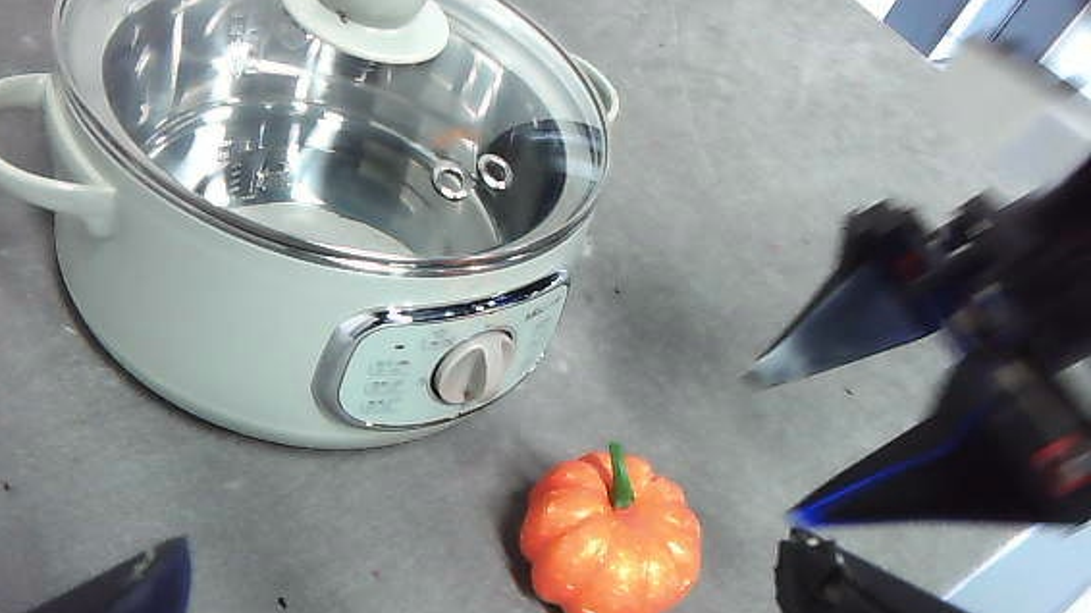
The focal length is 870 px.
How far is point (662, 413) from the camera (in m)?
0.51
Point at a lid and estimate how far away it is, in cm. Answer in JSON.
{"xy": [326, 153], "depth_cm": 48.7}
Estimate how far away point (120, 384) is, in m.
0.42
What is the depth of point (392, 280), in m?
0.33
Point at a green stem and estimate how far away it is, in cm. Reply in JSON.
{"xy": [621, 488], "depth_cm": 39.8}
